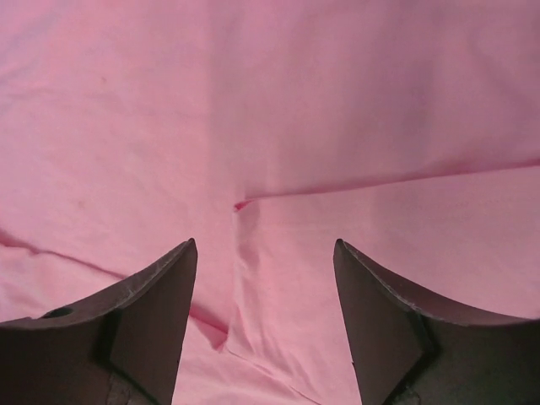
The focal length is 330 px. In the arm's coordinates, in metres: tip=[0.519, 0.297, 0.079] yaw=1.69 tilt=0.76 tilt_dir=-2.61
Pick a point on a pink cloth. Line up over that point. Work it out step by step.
Pink cloth: at (154, 116)
Where the gripper would land: (298, 221)
Error right in the picture ≈ -0.101 m
Error up in the picture ≈ 0.065 m
Picture right, in the arm's axes = (cos(yaw), sin(yaw)) = (cos(1.69), sin(1.69)) = (-0.119, 0.993)
Picture up, in the arm's axes = (-sin(yaw), cos(yaw)) = (-0.993, -0.119)
Move = error right × picture right + error up × picture up = -0.101 × (-0.119, 0.993) + 0.065 × (-0.993, -0.119) = (-0.053, -0.108) m
Goal = tip + move = (0.519, 0.297) + (-0.053, -0.108) = (0.466, 0.189) m
Distance to move = √((-0.053)² + (-0.108)²) = 0.120 m
Already lined up (within 0.02 m)? 0.120 ≥ 0.02, so no
